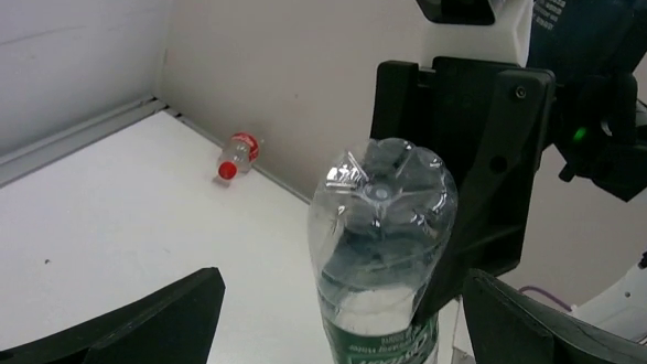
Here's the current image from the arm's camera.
left or right to line up w/ the bottle at (383, 207)? Answer: I'd say right.
How far ahead along the tool axis is the bottle at (383, 207) from the TCP? Answer: Looks like 2.5 cm.
